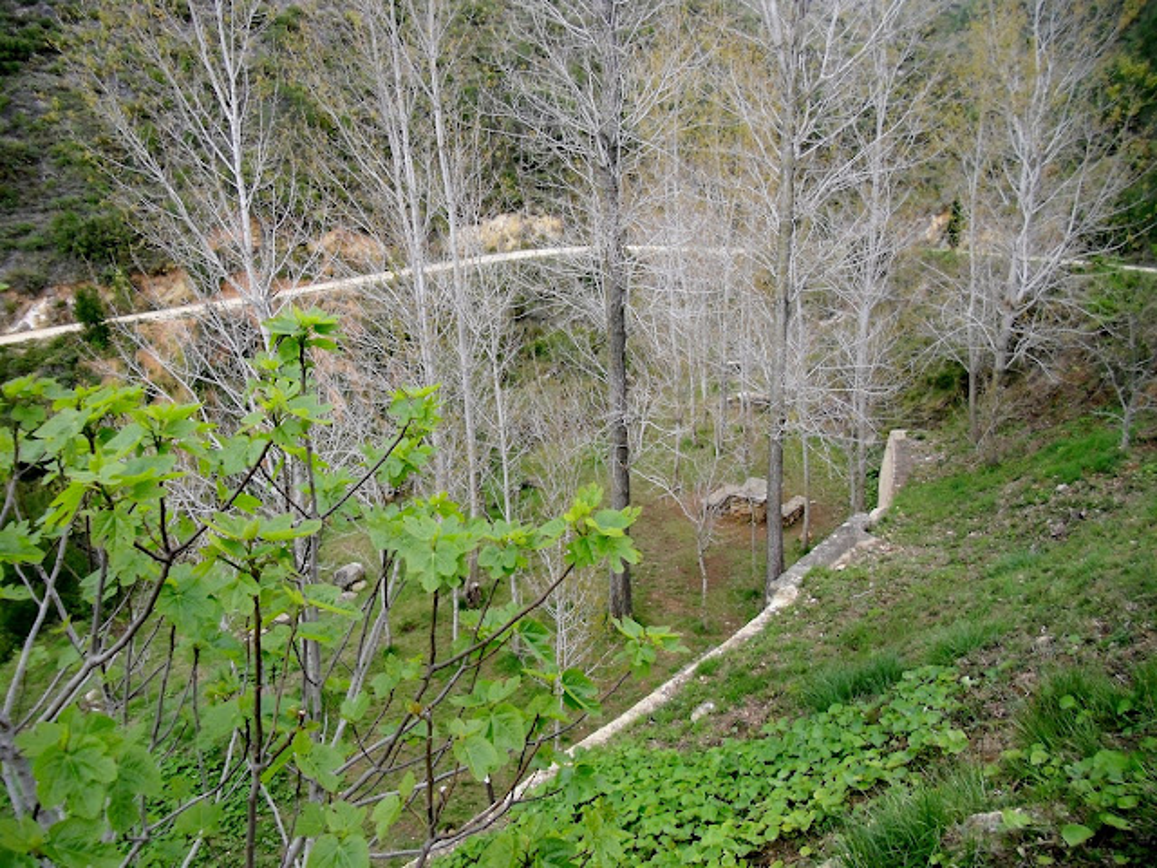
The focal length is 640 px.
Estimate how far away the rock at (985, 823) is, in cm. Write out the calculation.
Endpoints: (963, 825), (1003, 819)
Actual size ≈ 15.1 cm
Size in the image = √((1003 − 963)² + (825 − 819)²) = 40 px
Distance = focal length × actual size / size in the image = 640 × 15.1 / 40 = 241.6 cm
